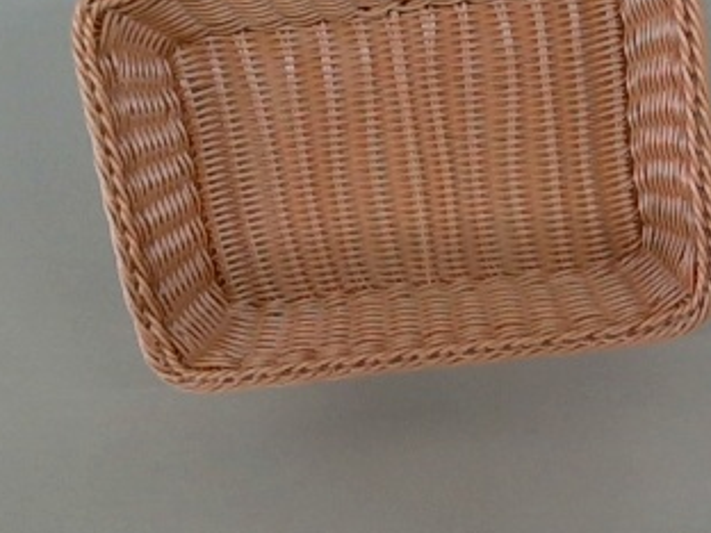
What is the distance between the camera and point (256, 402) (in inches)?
23.80

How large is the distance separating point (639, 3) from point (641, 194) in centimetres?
11.6

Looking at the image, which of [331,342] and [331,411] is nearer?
[331,342]

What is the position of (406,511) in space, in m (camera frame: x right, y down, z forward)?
(0.036, 0.167, 0.611)

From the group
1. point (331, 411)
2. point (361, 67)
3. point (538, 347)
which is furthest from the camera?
point (331, 411)

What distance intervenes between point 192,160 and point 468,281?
0.619ft

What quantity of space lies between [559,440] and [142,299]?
282 millimetres

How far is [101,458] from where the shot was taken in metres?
0.628

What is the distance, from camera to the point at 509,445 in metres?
0.590

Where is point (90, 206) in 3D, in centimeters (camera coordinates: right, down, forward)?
(-16.7, -3.9, 58.6)

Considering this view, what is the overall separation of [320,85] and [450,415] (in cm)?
23.1

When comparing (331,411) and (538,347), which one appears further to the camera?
(331,411)

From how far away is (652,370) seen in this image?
0.566 meters

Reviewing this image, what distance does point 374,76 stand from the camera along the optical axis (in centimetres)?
53.8

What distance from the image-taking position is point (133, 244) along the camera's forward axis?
0.527m

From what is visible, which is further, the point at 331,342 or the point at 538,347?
the point at 331,342

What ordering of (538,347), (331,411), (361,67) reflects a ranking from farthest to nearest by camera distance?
(331,411) → (361,67) → (538,347)

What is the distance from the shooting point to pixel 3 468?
638 mm

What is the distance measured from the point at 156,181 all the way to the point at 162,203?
1.4 cm

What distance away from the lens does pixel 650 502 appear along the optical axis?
0.588m

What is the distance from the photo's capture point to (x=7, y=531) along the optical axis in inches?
25.56

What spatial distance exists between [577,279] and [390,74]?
172mm

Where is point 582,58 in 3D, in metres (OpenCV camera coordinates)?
(0.138, -0.127, 0.519)
